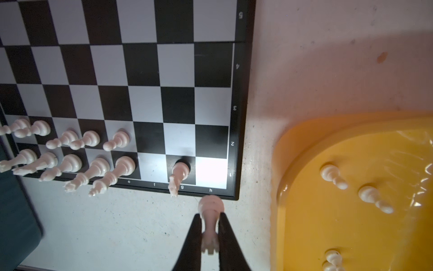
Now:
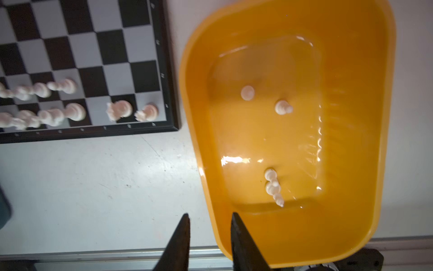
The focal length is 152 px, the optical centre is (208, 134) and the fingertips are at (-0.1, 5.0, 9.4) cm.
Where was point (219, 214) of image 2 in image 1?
out of view
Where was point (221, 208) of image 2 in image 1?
out of view
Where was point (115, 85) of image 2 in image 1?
[174, 145]
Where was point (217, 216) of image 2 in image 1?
out of view
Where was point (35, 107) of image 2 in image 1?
[82, 154]
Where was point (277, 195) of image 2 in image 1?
out of view
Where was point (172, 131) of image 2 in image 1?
[230, 200]
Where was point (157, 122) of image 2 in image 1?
[215, 189]
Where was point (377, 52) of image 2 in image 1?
out of view
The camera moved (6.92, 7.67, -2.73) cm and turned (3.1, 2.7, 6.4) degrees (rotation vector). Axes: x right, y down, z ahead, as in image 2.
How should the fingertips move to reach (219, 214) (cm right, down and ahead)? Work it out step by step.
Match in image 1: out of view, so can't triangulate
Depth ≈ 17.3 cm
Right of the camera ≈ 1.2 cm
Down from the camera ≈ 8.5 cm
Offset = (right, down, depth) - fingertips = (1.2, 8.5, 17.3) - (-0.1, 5.0, 9.4) = (1.3, 3.5, 7.9) cm
Between the fingers? no
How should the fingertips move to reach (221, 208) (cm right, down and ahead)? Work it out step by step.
Match in image 1: out of view, so can't triangulate
Depth ≈ 18.6 cm
Right of the camera ≈ 1.6 cm
Down from the camera ≈ 8.5 cm
Offset = (right, down, depth) - fingertips = (1.6, 8.5, 18.6) - (-0.1, 5.0, 9.4) = (1.7, 3.5, 9.2) cm
Between the fingers? no
